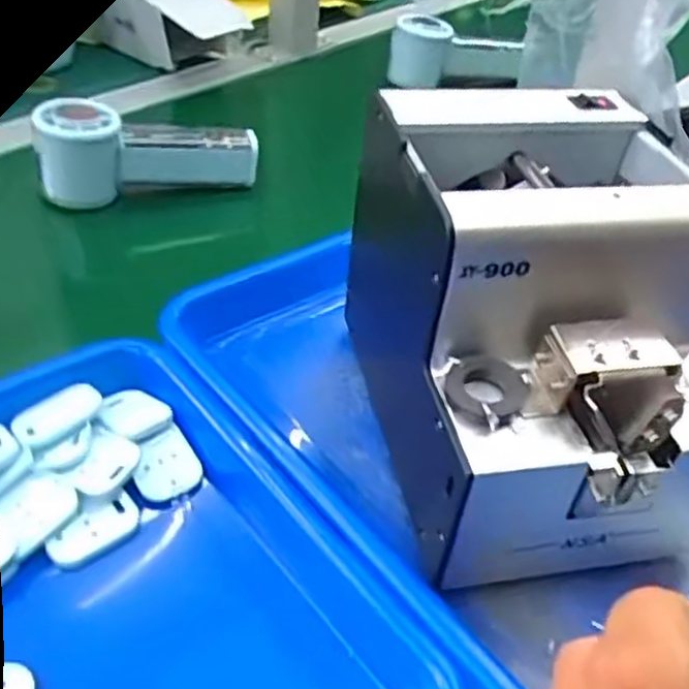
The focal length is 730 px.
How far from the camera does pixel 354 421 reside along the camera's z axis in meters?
0.372

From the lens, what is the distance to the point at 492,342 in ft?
0.948

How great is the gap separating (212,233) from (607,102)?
337 millimetres

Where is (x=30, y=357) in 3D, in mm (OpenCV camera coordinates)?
(-310, 13, 721)

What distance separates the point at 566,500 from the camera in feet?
0.903

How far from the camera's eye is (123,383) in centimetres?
36.6

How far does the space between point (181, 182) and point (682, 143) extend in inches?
14.67

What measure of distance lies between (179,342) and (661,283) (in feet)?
0.753

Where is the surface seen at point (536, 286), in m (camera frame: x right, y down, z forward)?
(0.073, -0.022, 0.277)

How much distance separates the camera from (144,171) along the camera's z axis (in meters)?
0.533

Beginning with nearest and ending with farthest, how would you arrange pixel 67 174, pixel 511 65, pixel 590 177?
pixel 590 177 → pixel 67 174 → pixel 511 65

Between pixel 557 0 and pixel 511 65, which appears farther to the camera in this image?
pixel 511 65

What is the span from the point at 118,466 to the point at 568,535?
0.193 metres

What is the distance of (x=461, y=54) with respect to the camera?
2.418ft

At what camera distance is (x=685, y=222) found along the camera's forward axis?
0.894 ft

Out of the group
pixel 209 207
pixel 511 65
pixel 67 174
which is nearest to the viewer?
pixel 67 174

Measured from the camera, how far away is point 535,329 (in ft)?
0.956

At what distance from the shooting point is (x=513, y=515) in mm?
274

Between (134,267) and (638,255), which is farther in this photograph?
(134,267)

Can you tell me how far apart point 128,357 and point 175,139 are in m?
0.229

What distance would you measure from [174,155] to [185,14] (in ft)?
1.110

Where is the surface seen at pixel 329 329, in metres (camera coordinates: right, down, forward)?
(-0.009, -0.009, 0.426)

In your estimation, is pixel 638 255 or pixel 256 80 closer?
pixel 638 255
